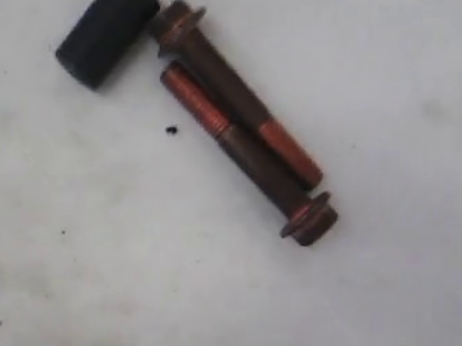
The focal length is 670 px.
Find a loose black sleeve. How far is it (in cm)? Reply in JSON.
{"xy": [105, 29], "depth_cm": 20.9}
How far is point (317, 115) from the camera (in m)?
0.23
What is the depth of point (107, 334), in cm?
23.4
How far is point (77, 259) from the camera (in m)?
0.23
